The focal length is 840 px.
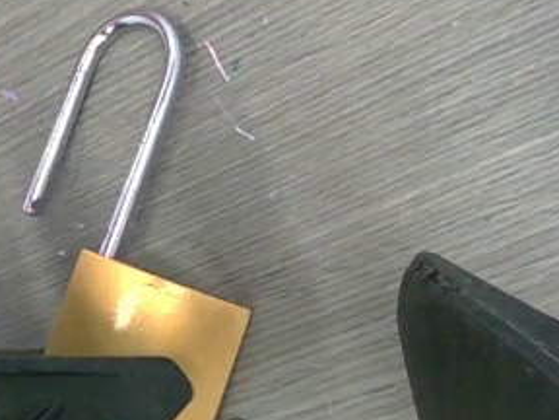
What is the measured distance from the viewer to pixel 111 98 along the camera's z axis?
0.286 m

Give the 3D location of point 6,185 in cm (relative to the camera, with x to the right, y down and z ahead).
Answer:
(-10.0, -0.9, 29.7)

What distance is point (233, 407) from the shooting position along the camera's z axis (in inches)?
10.47

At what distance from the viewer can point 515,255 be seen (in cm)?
24.5

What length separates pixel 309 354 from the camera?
0.260 meters

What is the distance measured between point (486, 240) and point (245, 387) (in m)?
0.085

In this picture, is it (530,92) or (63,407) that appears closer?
(63,407)

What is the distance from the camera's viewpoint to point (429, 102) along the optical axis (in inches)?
10.05

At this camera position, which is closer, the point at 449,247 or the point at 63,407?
the point at 63,407

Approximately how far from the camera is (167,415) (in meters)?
0.212

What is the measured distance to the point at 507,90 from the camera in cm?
24.9

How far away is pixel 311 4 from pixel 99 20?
7.7 centimetres

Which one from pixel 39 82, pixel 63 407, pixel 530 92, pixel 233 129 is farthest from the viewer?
pixel 39 82

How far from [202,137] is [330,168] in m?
0.044

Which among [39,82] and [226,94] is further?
[39,82]

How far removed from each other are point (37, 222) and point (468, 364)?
205 millimetres

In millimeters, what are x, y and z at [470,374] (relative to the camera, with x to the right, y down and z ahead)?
(26, 22, 121)

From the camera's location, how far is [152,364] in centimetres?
21.2

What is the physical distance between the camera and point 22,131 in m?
0.296

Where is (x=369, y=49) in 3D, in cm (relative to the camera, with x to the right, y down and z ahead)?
(2.7, -4.9, 26.2)

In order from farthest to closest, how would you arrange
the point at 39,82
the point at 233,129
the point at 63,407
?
1. the point at 39,82
2. the point at 233,129
3. the point at 63,407

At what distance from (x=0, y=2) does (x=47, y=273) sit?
0.104m

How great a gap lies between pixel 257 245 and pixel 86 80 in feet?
0.281
